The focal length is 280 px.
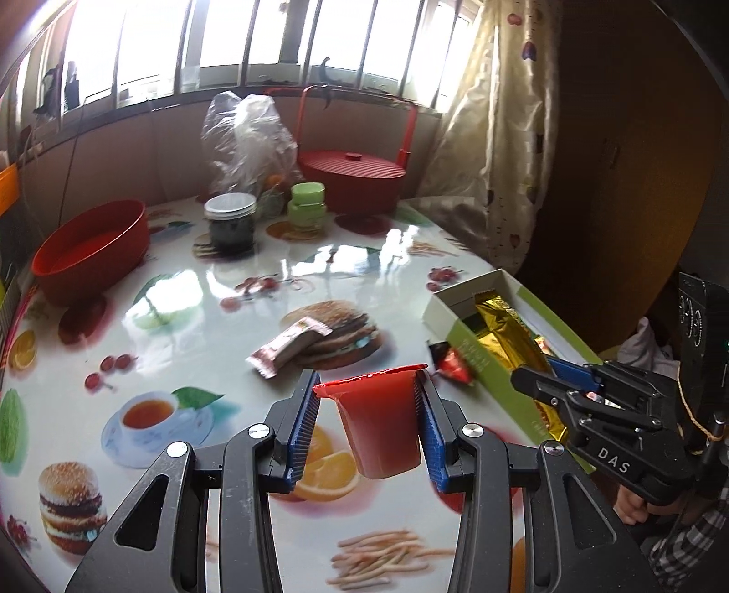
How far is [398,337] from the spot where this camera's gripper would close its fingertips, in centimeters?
15.2

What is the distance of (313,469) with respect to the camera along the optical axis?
0.560ft

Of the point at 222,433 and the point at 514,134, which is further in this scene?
the point at 514,134

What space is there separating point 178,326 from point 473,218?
0.71 m

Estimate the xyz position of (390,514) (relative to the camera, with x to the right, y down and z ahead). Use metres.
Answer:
(0.019, 0.142, 0.153)

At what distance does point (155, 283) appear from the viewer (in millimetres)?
271

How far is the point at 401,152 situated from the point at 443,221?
243mm

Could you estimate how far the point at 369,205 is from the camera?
474mm

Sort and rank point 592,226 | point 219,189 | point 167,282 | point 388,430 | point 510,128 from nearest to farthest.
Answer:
point 388,430 → point 167,282 → point 219,189 → point 510,128 → point 592,226

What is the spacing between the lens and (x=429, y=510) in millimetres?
157

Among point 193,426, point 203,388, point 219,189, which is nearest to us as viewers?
point 193,426

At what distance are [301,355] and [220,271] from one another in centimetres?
15.9

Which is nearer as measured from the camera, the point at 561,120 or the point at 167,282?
the point at 167,282

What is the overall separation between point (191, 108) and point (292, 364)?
0.53 meters

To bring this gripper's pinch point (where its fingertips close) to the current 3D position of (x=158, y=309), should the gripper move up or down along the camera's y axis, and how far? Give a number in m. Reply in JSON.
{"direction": "up", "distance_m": 0.031}

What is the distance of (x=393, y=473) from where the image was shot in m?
0.10

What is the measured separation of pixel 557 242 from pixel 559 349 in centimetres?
73.3

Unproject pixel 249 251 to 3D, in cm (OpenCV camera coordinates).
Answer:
(-14.9, -7.3, 34.5)

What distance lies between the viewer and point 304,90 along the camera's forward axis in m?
0.38

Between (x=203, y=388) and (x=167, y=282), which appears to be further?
(x=167, y=282)

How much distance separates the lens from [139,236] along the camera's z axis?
0.28m

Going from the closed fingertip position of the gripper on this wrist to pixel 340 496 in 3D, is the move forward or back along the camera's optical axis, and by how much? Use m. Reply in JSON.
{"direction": "forward", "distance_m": 0.028}

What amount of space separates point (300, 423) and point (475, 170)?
2.757ft

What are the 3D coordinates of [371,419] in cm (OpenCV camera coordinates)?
(0.3, 4.2, 9.8)

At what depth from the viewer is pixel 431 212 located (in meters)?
0.71

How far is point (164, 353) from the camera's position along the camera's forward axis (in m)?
0.21

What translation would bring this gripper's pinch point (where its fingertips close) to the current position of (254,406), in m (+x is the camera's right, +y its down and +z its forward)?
(-0.084, 0.043, 0.067)
